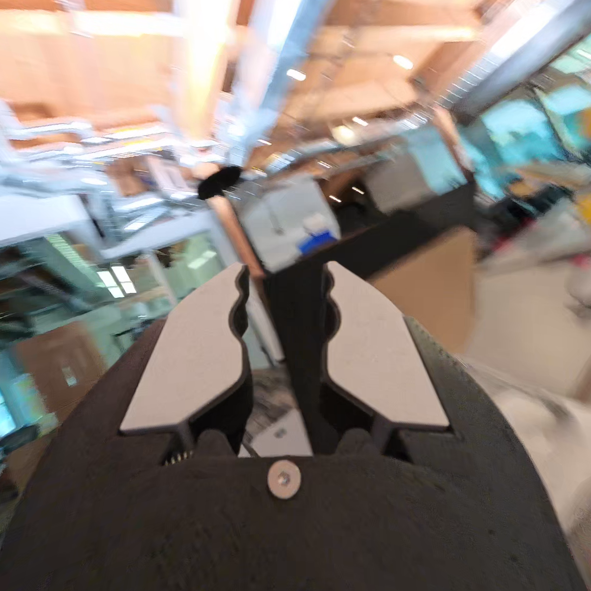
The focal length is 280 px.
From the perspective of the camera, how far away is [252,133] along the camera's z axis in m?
2.878

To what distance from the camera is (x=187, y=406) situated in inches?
2.65

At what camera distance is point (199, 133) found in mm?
2929

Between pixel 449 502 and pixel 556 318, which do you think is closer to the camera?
pixel 449 502

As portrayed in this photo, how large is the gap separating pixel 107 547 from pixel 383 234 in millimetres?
364

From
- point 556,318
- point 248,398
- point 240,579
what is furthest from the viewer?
point 556,318

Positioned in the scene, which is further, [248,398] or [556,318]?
[556,318]

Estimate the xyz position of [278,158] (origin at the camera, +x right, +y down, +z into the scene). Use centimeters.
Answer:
(-25.1, -201.5, 404.4)

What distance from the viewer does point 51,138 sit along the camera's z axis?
2.602 metres

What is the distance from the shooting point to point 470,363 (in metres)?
0.511

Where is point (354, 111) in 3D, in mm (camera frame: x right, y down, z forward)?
(939, -2937, 4375)

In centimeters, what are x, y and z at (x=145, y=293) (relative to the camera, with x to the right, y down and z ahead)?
(-239.9, -4.8, 446.0)

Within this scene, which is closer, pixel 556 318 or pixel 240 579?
pixel 240 579

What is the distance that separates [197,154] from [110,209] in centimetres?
105.3

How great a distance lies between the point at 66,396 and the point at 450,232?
341.8 cm

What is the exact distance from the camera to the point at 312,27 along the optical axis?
1951mm

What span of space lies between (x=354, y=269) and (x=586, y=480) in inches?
13.73

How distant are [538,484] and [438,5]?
217.70 inches

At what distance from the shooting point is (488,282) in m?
1.158

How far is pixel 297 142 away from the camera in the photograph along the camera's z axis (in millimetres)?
4574

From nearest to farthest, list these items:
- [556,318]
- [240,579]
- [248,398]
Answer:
1. [240,579]
2. [248,398]
3. [556,318]

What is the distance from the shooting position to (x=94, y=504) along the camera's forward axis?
5.0 cm

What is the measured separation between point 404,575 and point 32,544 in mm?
58
